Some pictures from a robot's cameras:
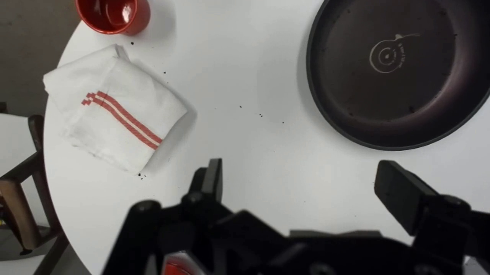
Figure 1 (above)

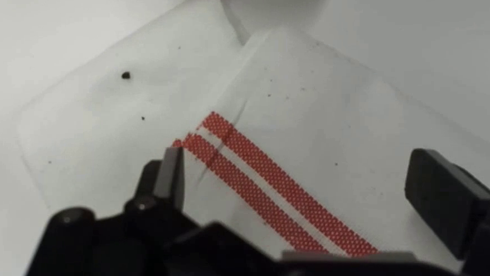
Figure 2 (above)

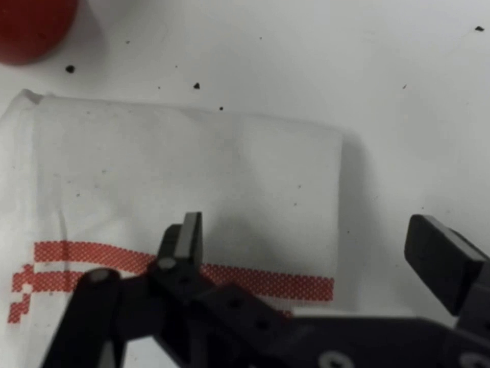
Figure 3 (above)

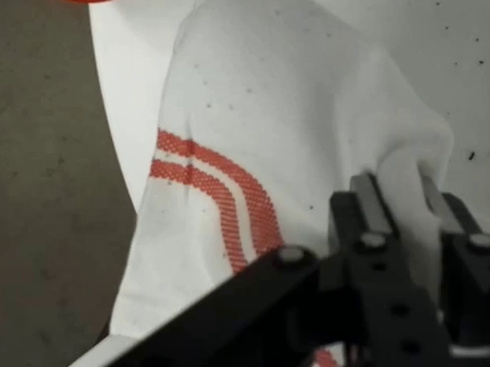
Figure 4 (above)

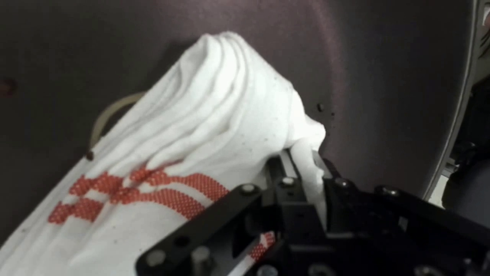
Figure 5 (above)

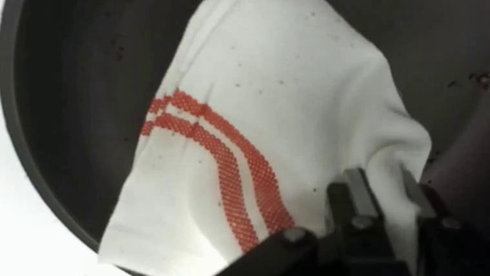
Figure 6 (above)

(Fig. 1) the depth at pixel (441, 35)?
48.1 cm.
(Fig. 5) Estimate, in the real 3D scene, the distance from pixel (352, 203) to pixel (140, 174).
9.6 cm.
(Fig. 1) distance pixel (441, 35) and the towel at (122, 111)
56.4 cm.
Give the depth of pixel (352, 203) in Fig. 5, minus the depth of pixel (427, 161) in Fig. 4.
-4.5 cm.
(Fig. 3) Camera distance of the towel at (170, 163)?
17.2 cm.
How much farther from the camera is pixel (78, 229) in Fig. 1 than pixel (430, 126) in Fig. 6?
27.5 cm.
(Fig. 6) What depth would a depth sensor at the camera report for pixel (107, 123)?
29.6 cm.
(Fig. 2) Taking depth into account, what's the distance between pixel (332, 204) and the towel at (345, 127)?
4.0 cm.
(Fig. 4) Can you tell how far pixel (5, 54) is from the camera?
123.9 cm.
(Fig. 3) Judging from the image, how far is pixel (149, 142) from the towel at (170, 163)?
1.5 cm.
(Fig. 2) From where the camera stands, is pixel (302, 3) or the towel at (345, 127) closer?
The towel at (345, 127).
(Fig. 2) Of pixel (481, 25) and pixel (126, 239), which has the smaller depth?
Pixel (126, 239).
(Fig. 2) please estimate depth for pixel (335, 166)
20.6 cm.
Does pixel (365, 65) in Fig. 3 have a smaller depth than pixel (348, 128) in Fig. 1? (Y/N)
Y.
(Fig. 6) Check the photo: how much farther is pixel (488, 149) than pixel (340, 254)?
17.8 cm.
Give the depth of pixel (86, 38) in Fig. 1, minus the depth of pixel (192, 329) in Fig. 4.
39.4 cm.
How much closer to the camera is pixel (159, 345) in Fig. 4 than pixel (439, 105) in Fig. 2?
13.7 cm.
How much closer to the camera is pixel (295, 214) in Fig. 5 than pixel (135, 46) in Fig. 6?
17.2 cm.
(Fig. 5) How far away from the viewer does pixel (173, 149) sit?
13.8 cm.
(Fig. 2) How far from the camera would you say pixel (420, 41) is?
23.6 cm.
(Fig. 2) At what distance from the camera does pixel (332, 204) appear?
20.2 cm.
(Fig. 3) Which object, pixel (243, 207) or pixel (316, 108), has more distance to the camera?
Pixel (316, 108).
